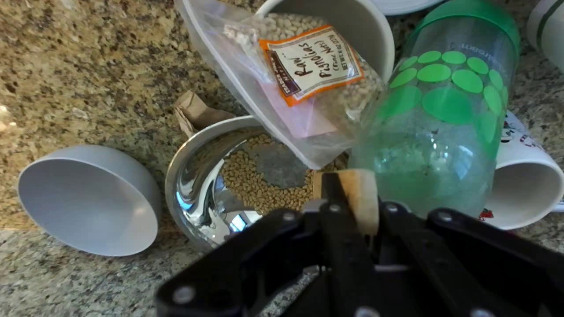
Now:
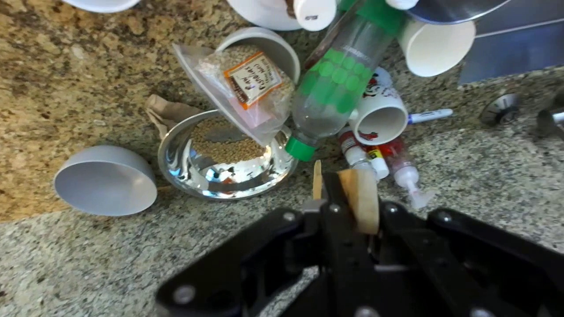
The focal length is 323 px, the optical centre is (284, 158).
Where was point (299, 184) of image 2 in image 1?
hidden
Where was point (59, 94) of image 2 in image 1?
[32, 59]
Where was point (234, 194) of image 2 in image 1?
hidden
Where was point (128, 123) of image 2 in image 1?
[117, 123]
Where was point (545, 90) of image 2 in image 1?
out of view
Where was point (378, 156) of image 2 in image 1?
hidden
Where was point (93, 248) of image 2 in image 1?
[22, 293]
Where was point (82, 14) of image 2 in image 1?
out of view
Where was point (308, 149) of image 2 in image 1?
hidden
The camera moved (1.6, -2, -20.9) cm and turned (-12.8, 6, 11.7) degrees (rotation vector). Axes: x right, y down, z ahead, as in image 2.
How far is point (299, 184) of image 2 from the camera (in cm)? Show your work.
Same point in image 1: hidden, so can't triangulate
Depth by eye ≈ 68.2 cm
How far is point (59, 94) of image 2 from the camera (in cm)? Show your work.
Same point in image 1: (32, 59)
Lens distortion: small
Without the rotation = (32, 59) rotated by (12.8, -6, -11.7) degrees = (-80, 28)
Shift in x = -80 - 59 = -139 px
Pixels from centre = -80 - 284 = -364 px
Depth = (focal length · move right - pixels from centre · move ahead) / shift = (323 · 1.6 - (-364) · (-20.9)) / (-139) = (516.8 - 7607.6) / (-139) = -7090.8 / (-139) = 51.0 cm
